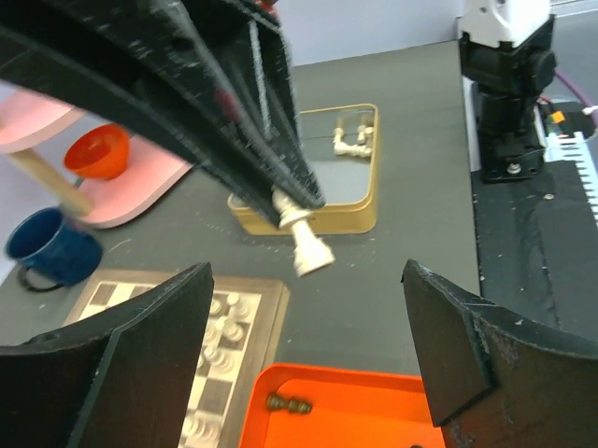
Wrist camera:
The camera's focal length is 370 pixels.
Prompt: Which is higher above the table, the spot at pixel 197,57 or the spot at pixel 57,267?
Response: spot at pixel 197,57

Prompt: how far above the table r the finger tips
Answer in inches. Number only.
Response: 9.5

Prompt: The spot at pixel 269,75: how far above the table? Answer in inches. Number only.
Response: 11.3

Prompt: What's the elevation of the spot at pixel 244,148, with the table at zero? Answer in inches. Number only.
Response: 11.3

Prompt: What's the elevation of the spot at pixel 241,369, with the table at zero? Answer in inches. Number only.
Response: 0.9

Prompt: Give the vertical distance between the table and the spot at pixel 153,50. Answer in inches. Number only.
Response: 12.9

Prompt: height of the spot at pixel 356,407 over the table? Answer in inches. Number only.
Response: 0.0

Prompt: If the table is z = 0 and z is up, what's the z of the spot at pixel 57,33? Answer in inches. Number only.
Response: 13.4

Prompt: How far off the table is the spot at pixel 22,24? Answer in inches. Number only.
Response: 13.6

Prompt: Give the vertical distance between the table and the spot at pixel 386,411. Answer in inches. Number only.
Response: 0.0

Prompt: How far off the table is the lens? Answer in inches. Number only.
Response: 14.5

